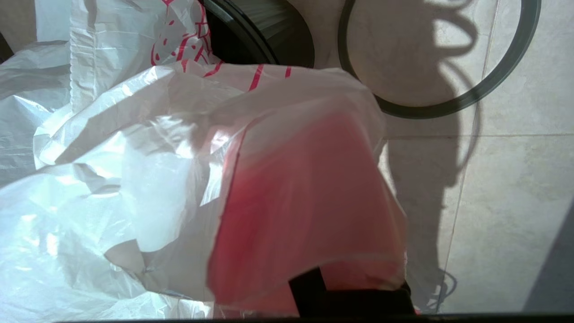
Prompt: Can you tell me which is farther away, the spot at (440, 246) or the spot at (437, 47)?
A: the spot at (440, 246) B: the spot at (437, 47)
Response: A

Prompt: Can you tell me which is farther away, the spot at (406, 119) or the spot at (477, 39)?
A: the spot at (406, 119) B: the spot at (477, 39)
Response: A

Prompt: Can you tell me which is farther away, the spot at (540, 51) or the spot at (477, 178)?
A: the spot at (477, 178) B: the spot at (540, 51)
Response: A

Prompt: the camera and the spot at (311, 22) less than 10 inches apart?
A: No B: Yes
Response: A

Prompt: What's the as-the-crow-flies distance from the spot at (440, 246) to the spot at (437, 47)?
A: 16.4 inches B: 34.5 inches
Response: A

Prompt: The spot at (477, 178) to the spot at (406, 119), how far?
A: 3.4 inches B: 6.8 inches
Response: B

